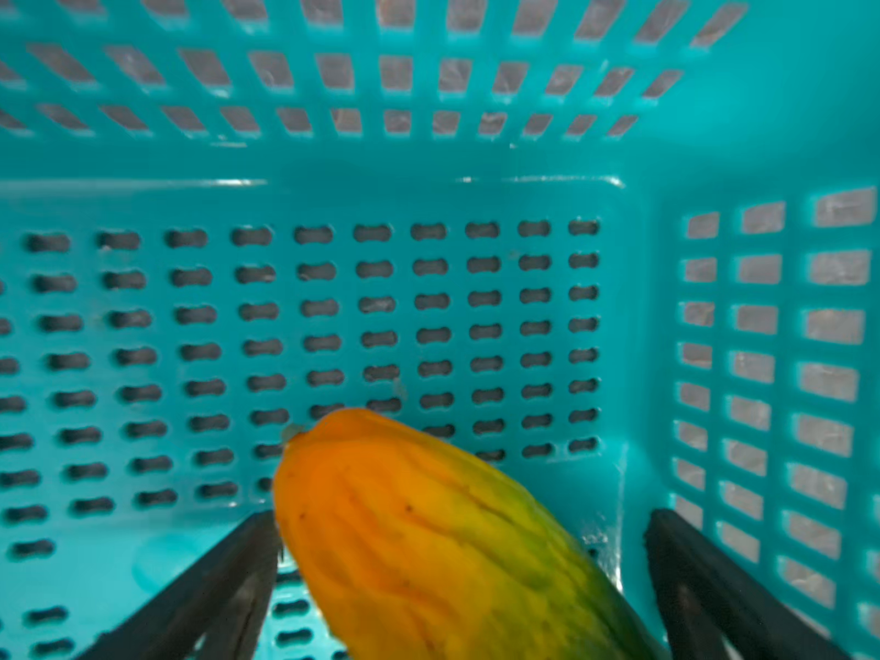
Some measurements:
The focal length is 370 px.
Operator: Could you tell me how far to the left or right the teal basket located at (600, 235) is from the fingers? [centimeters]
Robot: 4.3 cm right
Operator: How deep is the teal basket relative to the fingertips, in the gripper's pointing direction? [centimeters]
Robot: around 4.5 cm
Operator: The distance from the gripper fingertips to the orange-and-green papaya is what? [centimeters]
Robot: around 2.9 cm
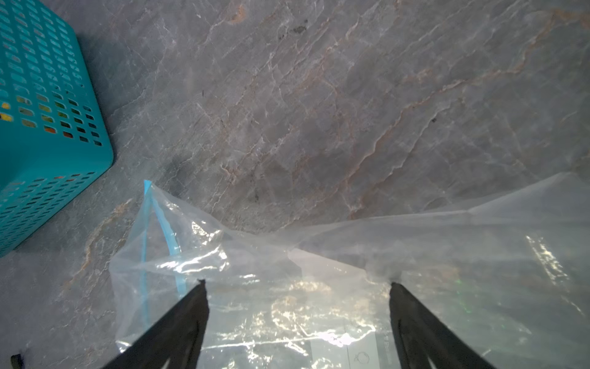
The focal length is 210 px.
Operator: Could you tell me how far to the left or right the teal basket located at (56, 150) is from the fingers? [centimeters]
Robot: 21.9 cm left
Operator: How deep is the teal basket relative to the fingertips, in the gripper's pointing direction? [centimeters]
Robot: around 11.9 cm
